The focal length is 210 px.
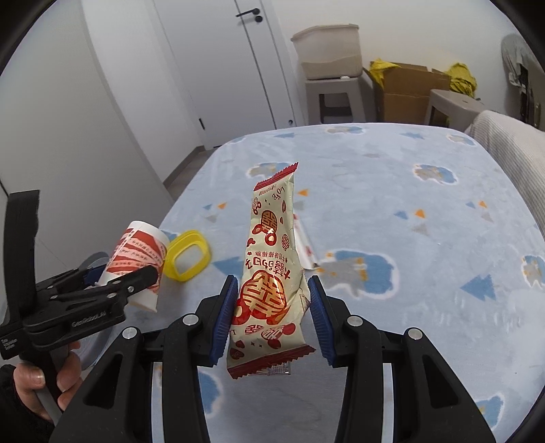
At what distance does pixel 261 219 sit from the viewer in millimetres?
136

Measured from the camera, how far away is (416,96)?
2.238ft

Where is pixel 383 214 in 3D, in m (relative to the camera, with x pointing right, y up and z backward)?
(0.141, 0.018, -0.239)

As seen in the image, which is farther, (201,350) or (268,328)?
(268,328)

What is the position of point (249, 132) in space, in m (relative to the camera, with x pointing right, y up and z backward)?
(-0.187, 0.765, -1.537)

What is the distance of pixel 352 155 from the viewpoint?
341mm

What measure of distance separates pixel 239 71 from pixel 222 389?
160.1 centimetres

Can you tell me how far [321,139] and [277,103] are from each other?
1121 mm

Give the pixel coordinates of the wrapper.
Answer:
[273, 272]

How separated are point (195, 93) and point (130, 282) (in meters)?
1.710

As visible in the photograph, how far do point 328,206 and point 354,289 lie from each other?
0.403 feet

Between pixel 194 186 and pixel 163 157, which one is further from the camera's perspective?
pixel 163 157

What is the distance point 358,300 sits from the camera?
180 millimetres

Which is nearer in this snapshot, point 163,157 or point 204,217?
point 204,217

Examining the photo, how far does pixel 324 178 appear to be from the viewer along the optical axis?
1.036 feet

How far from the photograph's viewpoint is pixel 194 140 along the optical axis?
167.6 cm

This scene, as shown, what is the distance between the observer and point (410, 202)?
23.9 centimetres

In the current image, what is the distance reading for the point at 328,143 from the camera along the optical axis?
389 millimetres
